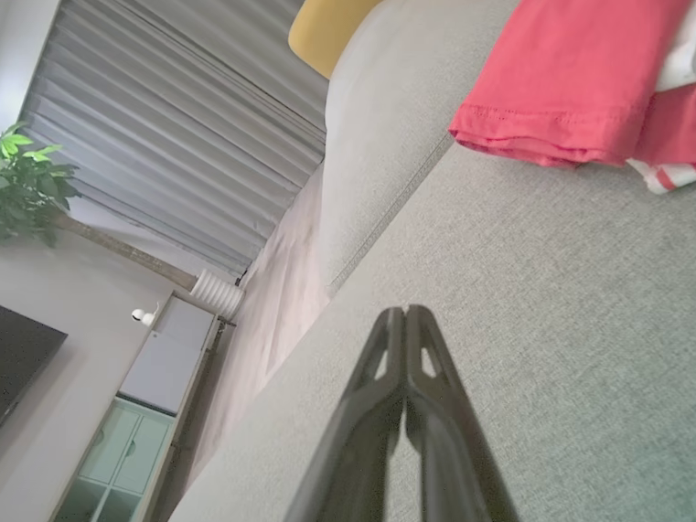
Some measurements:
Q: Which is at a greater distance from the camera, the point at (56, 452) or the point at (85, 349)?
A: the point at (85, 349)
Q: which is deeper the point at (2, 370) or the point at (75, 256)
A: the point at (75, 256)
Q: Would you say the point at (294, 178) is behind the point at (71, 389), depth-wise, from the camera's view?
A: yes
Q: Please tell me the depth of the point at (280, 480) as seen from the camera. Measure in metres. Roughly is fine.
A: ~0.3 meters
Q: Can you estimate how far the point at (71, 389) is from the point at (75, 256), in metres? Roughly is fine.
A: ~1.2 meters
